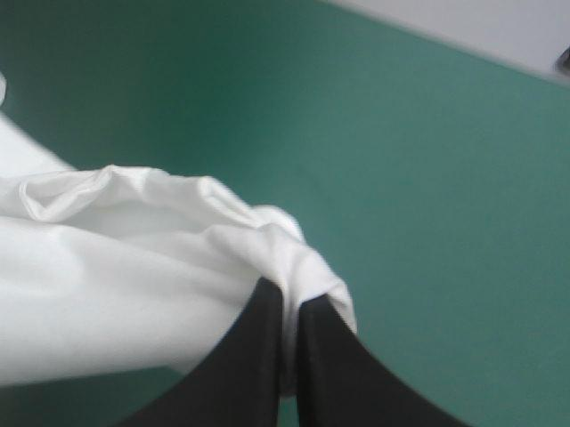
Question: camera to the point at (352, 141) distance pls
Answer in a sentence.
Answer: The camera is 52.3 centimetres from the point at (352, 141).

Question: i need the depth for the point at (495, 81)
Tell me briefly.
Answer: Maybe 56.4 centimetres.

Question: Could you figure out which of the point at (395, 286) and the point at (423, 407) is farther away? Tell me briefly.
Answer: Farther: the point at (395, 286)

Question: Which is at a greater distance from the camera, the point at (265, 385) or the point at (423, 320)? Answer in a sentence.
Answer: That would be the point at (423, 320).

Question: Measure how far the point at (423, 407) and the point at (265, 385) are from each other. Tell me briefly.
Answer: Approximately 2.4 centimetres.

